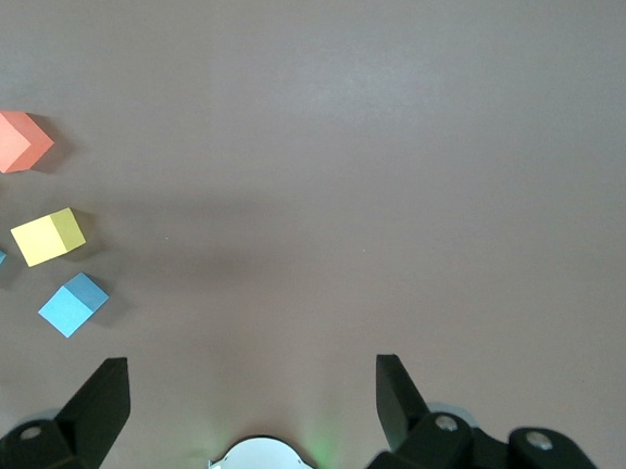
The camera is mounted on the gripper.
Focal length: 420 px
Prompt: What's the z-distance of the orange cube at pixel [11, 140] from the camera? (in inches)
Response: approx. 22.5 in

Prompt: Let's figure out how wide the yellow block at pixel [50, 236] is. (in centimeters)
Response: approx. 5.8 cm

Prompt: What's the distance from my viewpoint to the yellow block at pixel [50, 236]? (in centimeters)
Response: approx. 58.7 cm

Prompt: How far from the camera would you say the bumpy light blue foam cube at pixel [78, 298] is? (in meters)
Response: approx. 0.617 m

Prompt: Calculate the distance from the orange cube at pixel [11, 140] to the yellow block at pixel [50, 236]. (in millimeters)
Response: approx. 141 mm

